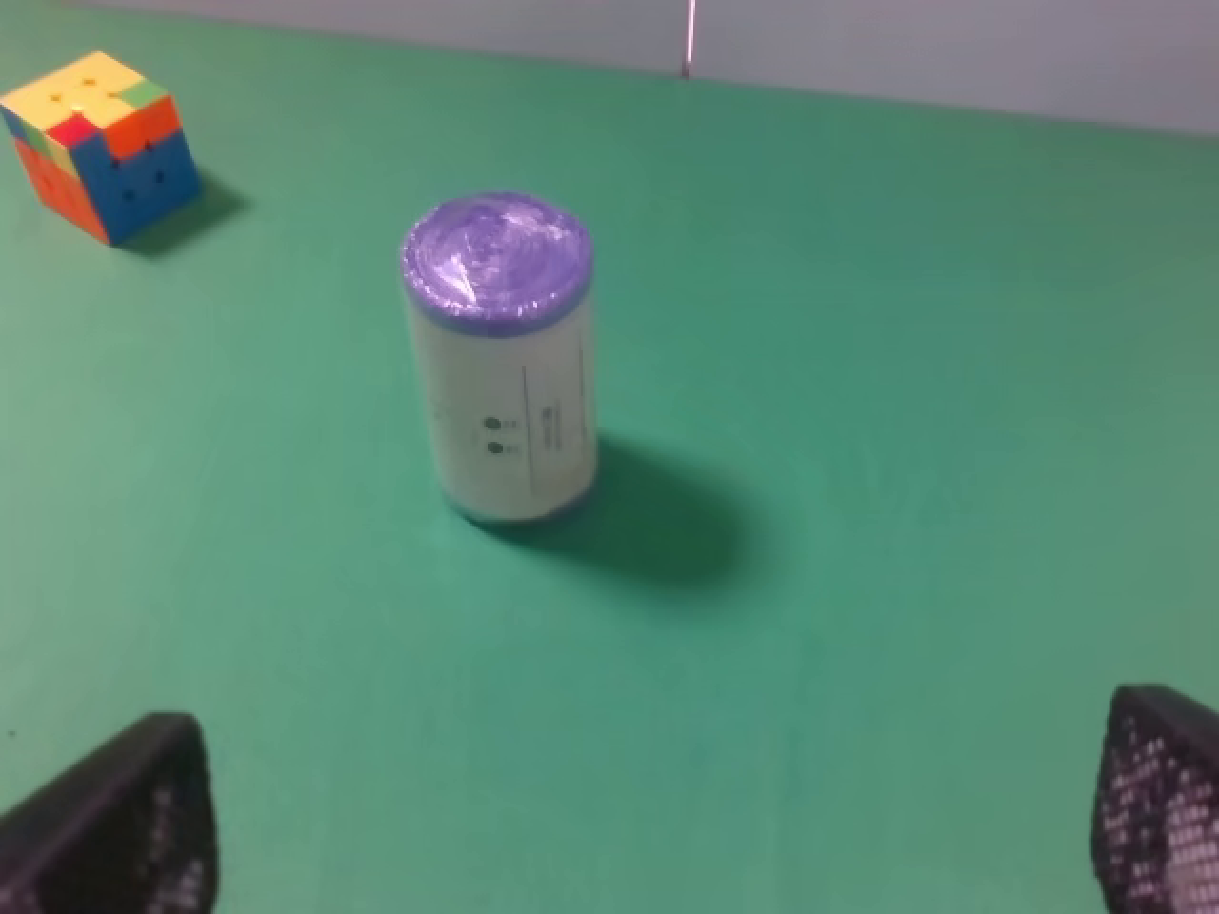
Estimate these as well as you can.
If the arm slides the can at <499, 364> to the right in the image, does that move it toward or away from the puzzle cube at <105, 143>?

Away from

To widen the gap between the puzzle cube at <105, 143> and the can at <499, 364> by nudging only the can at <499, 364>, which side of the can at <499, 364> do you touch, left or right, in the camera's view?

Left

